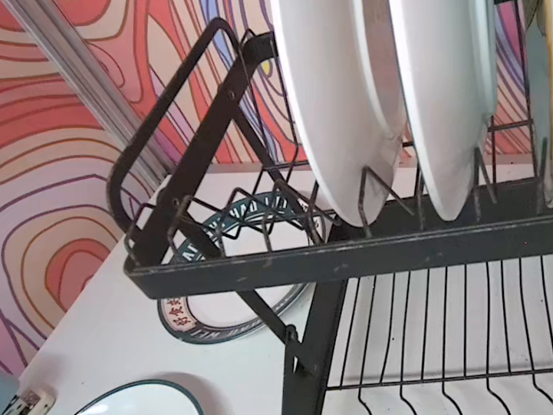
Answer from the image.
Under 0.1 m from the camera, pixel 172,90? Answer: no
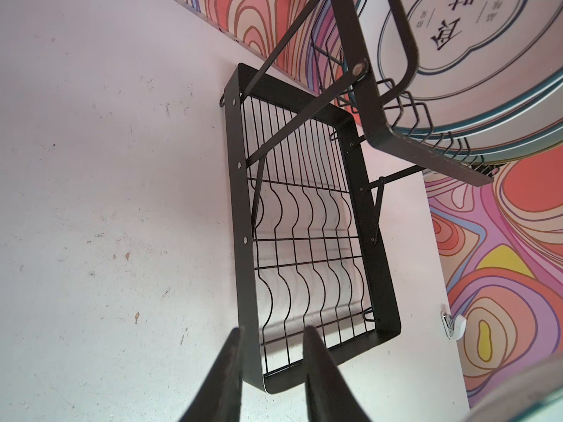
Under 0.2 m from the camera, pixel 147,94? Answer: no
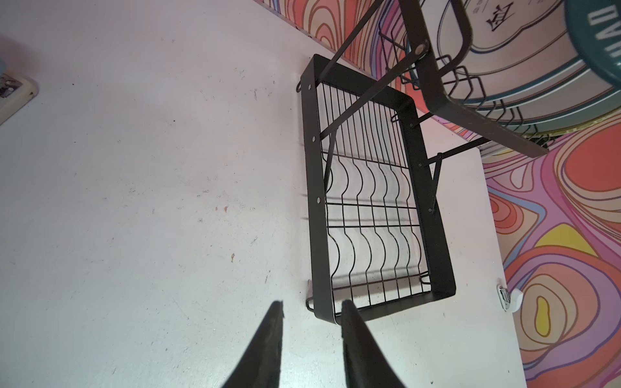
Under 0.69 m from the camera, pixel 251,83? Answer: yes
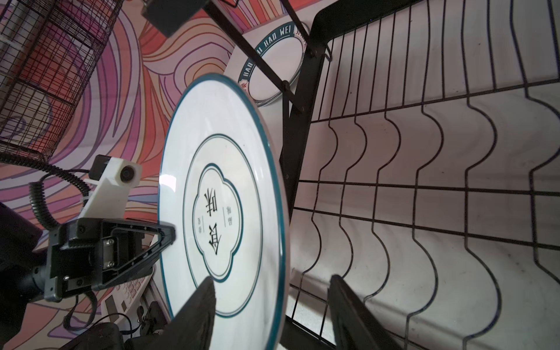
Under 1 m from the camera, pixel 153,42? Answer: yes
